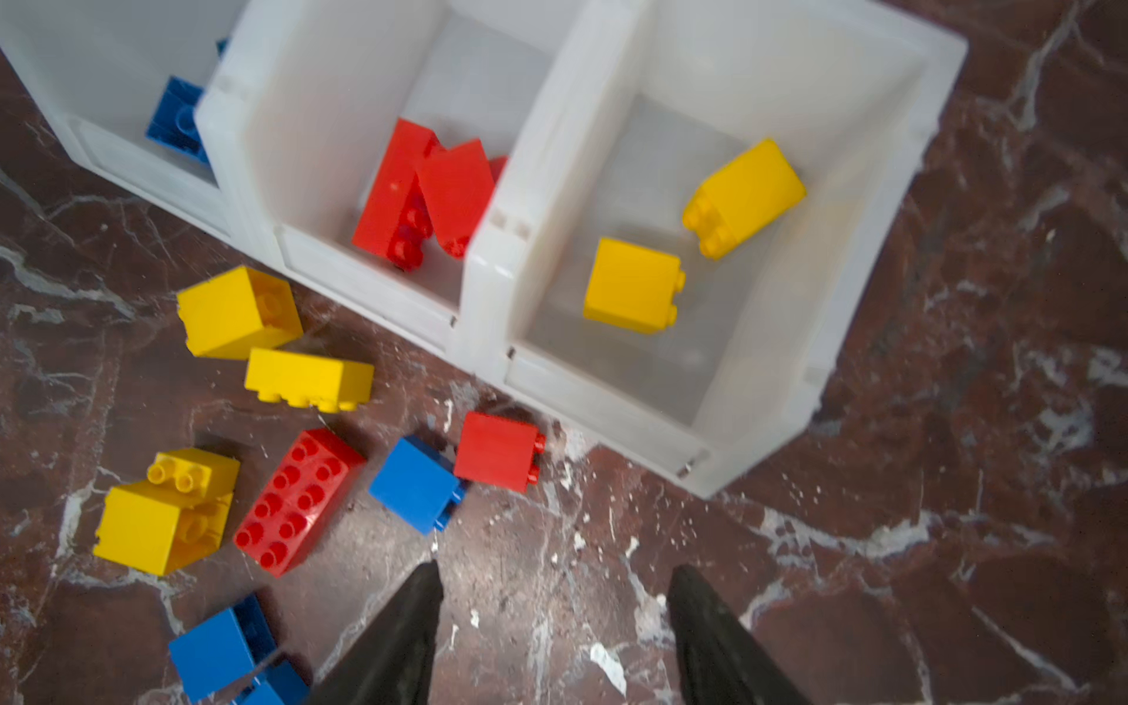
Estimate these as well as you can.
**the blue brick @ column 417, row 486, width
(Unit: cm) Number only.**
4.0

